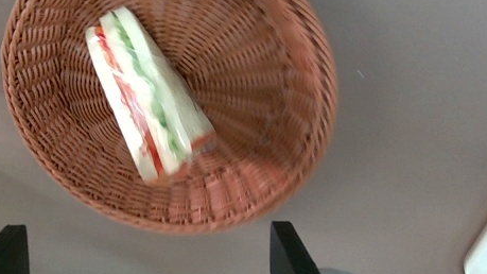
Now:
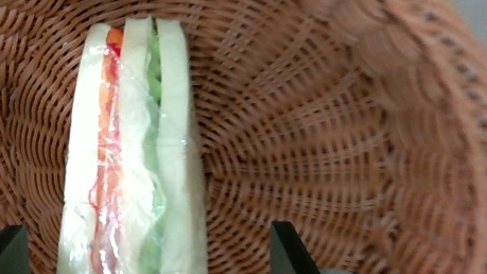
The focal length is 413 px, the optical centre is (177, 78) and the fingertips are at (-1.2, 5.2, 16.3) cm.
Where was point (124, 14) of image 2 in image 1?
[98, 17]
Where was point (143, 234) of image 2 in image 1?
[149, 101]
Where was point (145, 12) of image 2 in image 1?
[107, 10]
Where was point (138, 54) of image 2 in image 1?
[113, 32]
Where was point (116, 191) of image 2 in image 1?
[131, 92]
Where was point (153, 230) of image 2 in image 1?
[153, 98]
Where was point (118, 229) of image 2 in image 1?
[139, 106]
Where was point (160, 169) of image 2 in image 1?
[146, 74]
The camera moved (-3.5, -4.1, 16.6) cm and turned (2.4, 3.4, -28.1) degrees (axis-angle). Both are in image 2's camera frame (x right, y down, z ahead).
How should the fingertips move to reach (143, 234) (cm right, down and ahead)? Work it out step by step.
Same point in image 1: (149, 101)
Lens distortion: small
Without the rotation = (149, 101) rotated by (-2.4, -3.4, 28.1) degrees = (113, 96)
Disparity in y = 96 - 234 = -138 px
Pixels from centre = 96 - 78 = 18 px
Depth = (focal length * move down - pixels from centre * move ahead) / disparity = (413 * (-4.1) - 18 * 16.6) / (-138) = (-1693.3 - 298.8) / (-138) = -1992.1 / (-138) = 14.4 cm
Right of the camera = (x - centre x) * depth / focal length = (143 - 177) * 14.4 / 413 = -1.2 cm
Down from the camera = (y - centre y) * depth / focal length = (234 - 78) * 14.4 / 413 = 5.4 cm
Offset = (right, down, depth) - fingertips = (-1.2, 5.4, 14.4) - (-1.2, 5.2, 16.3) = (0.0, 0.2, -1.9) cm
Would closing now pinch that exact spot? yes
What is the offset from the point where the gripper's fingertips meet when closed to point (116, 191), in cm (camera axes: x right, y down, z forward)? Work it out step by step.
Same point in image 1: (131, 92)
Lens distortion: small
Without the rotation = (131, 92) rotated by (-2.4, -3.4, 28.1) degrees = (102, 79)
Disparity in y = 79 - 191 = -112 px
Pixels from centre = 79 - 78 = 1 px
Depth = (focal length * move down - pixels from centre * move ahead) / disparity = (413 * (-4.1) - 1 * 16.6) / (-112) = (-1693.3 - 16.6) / (-112) = -1709.9 / (-112) = 15.3 cm
Right of the camera = (x - centre x) * depth / focal length = (116 - 177) * 15.3 / 413 = -2.3 cm
Down from the camera = (y - centre y) * depth / focal length = (191 - 78) * 15.3 / 413 = 4.2 cm
Offset = (right, down, depth) - fingertips = (-2.3, 4.2, 15.3) - (-1.2, 5.2, 16.3) = (-1.1, -1.0, -1.0) cm
Would closing now pinch that exact spot? maybe
